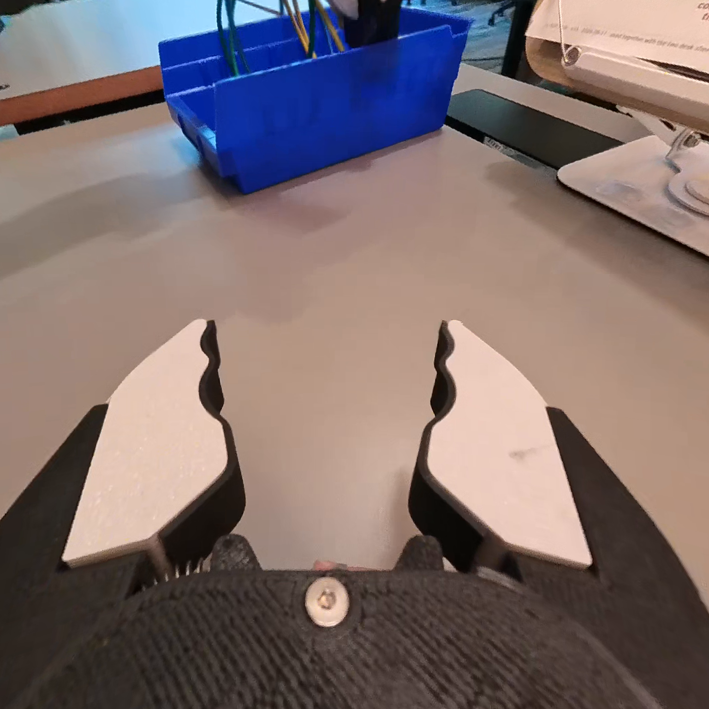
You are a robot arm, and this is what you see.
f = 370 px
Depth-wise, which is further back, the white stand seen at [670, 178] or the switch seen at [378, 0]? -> the white stand
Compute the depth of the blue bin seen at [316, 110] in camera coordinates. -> 34.9 centimetres
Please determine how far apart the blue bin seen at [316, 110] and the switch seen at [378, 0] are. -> 9.5 centimetres
